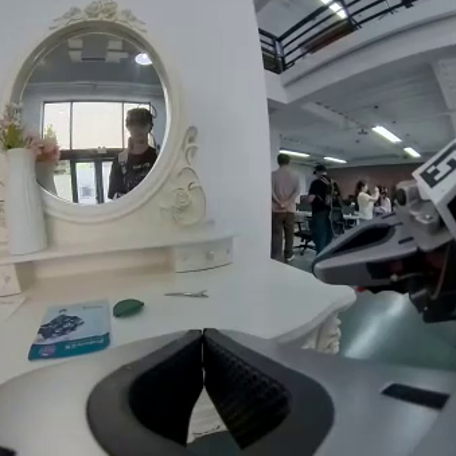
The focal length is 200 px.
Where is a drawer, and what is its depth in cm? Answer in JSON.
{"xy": [209, 253], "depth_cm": 53.7}
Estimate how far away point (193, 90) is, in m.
0.58
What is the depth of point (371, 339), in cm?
112.7
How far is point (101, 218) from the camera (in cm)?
51.9
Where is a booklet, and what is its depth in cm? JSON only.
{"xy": [71, 330], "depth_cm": 26.2}
